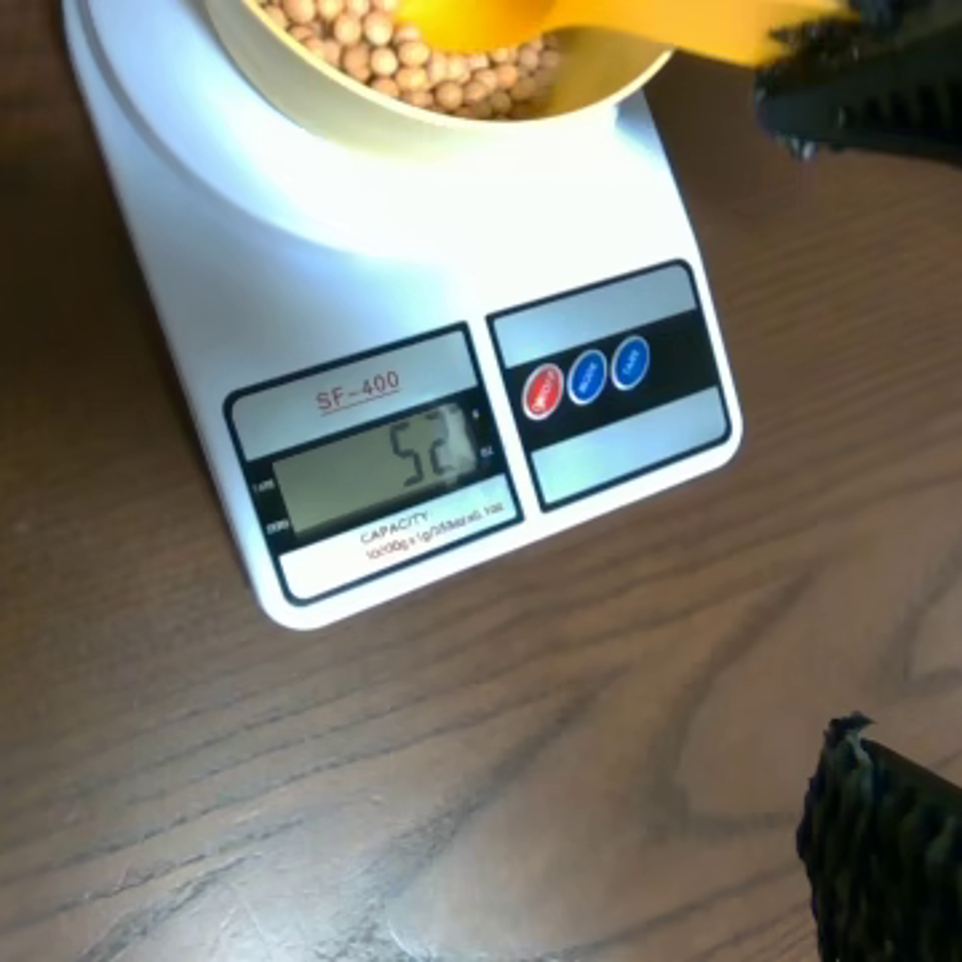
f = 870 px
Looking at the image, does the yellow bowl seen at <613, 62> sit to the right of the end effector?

yes

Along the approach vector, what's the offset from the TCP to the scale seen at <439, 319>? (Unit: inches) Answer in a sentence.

Ignoring sideways offset, the scale seen at <439, 319> is ahead of the fingertips along the approach axis by 5.9 in.

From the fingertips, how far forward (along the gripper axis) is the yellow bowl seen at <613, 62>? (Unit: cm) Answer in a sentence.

Moving straight along its axis, the tool tip reaches the level of the yellow bowl seen at <613, 62> after 15.1 cm.

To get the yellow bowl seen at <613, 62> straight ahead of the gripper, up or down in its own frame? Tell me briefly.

It's up in the gripper's frame.

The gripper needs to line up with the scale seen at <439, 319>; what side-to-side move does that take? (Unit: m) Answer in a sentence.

The sideways correction needed to align the end effector with the scale seen at <439, 319> is 0.011 m right.

